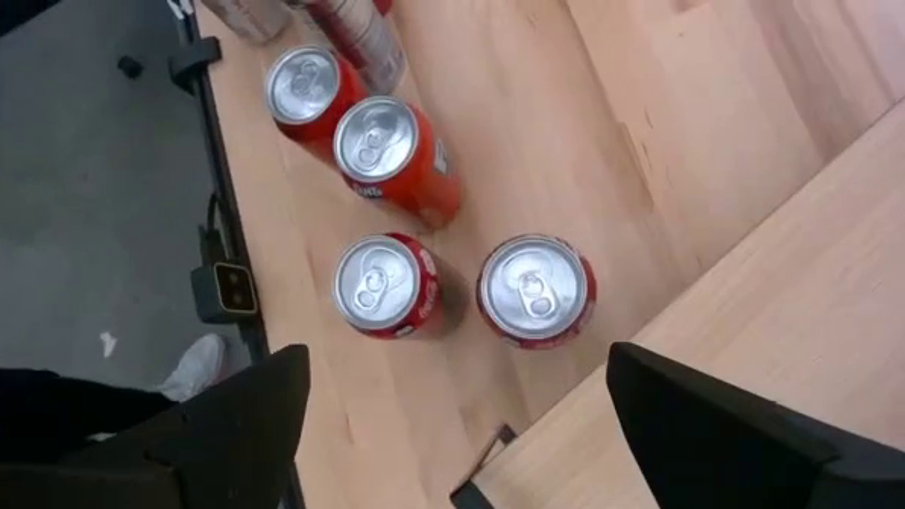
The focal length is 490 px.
Query: Which has less clearance from the photo's bottom edge, the orange can near (389,151) or the silver can near (535,287)?
Result: the silver can
Query: Sweeping your eyes across this photo in one direction, from which side, left or right, should you start so that the red can near (316,88) is seen before the silver can near (535,287)?
Result: left
Query: Suppose the image is mirrored top-to-bottom; is the silver can near (535,287) then positioned lower in it than the orange can near (389,151)?
Result: no
Query: If a person looks straight into the lens, is the silver can near (535,287) on their left side relative to the orange can near (389,151)?
Result: yes
